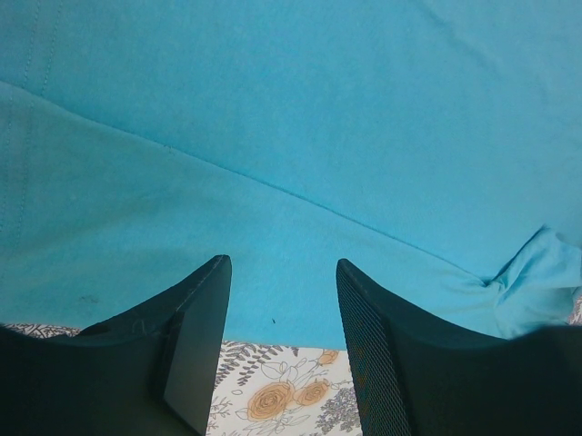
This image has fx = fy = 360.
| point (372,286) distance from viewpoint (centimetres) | 10.7 |
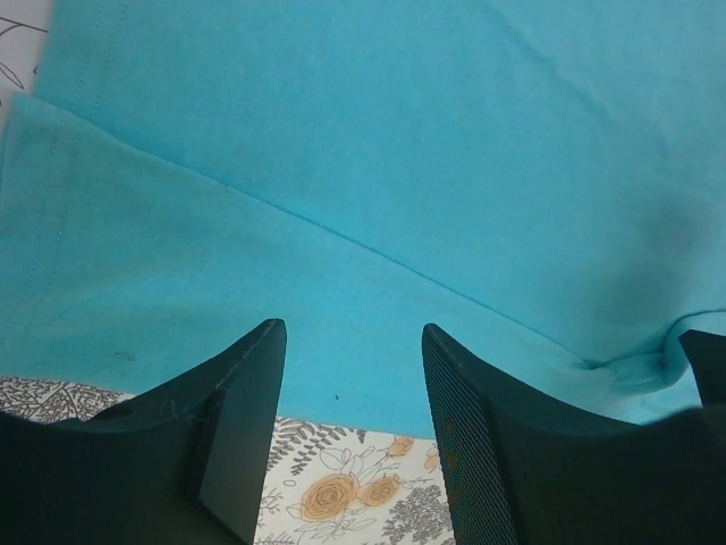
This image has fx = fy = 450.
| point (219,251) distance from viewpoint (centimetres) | 19.0 |
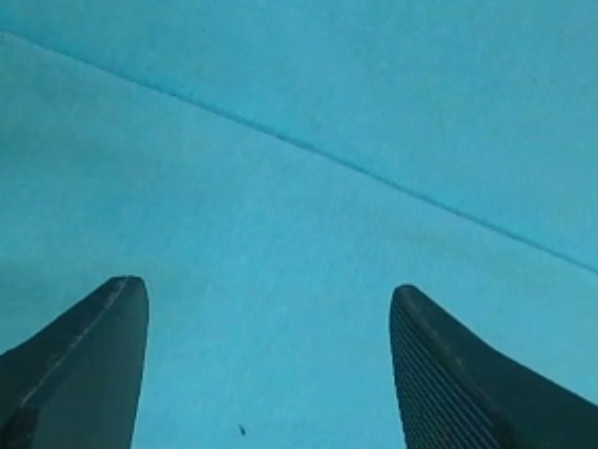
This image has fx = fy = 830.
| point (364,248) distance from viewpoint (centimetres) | 23.4 |
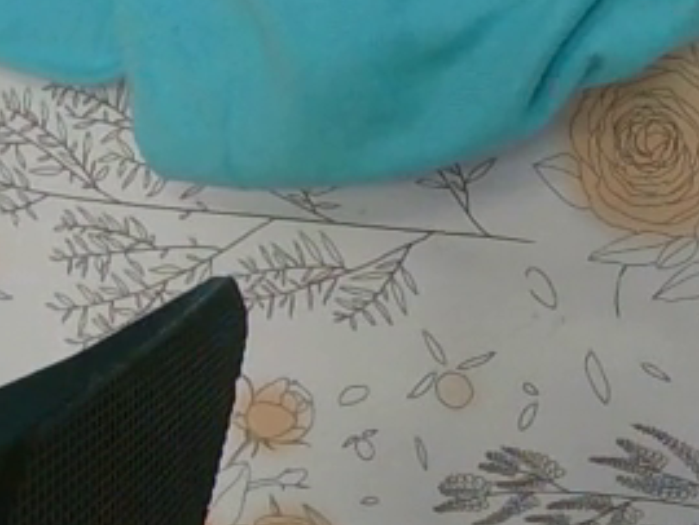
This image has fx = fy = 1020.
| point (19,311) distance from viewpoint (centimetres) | 28.4 |
